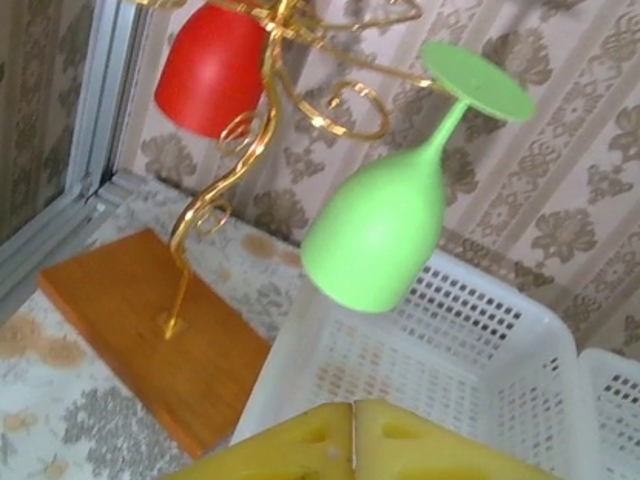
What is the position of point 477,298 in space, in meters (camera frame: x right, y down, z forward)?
(0.160, 0.059, 0.607)

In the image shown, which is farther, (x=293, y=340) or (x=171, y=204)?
(x=171, y=204)

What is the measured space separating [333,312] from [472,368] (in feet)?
0.53

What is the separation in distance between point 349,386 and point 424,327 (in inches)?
4.44

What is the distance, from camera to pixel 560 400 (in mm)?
532

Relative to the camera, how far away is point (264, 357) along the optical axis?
0.54m

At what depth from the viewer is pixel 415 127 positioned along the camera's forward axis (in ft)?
1.96

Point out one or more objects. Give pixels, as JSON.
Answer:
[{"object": "green glass", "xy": [378, 230]}, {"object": "red glass", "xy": [212, 73]}]

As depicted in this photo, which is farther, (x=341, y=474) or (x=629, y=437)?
(x=629, y=437)

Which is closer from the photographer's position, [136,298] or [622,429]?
[136,298]

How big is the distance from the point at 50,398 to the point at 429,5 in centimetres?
45.2

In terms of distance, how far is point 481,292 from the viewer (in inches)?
23.76

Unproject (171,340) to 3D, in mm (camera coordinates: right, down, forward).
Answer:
(-126, 85, 522)

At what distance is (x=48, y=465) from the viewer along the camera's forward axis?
43.1 centimetres

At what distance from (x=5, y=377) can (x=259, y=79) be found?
298mm

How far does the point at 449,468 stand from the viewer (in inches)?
2.83

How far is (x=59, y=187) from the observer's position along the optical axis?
2.213 ft

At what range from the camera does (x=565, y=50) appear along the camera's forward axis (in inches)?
20.48
